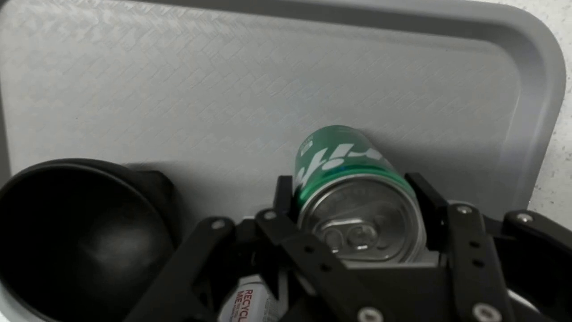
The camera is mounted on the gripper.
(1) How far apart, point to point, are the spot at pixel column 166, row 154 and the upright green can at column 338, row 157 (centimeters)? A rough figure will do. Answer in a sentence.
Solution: As the crow flies, the spot at pixel column 166, row 154 to the upright green can at column 338, row 157 is 15 cm.
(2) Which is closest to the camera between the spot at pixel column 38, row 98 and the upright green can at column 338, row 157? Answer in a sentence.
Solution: From the camera's viewpoint, the closer of the spot at pixel column 38, row 98 and the upright green can at column 338, row 157 is the upright green can at column 338, row 157.
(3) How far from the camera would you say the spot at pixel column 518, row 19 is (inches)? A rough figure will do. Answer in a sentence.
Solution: In camera coordinates, the spot at pixel column 518, row 19 has a depth of 8 in.
